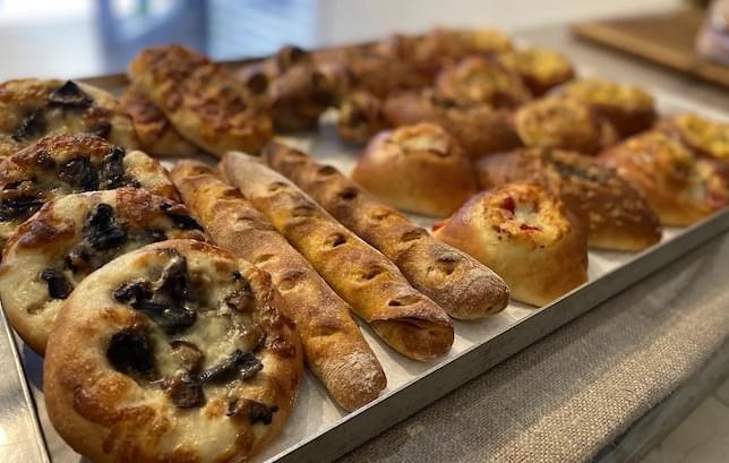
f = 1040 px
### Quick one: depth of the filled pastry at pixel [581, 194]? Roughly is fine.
I'd estimate 71 centimetres.

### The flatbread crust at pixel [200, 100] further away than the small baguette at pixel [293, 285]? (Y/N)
Y

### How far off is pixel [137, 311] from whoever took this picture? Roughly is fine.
49 centimetres or so.

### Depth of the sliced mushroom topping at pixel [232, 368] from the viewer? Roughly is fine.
That's 50 centimetres.

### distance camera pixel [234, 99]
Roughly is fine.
76 centimetres, roughly.

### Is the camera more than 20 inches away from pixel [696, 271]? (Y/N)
Y

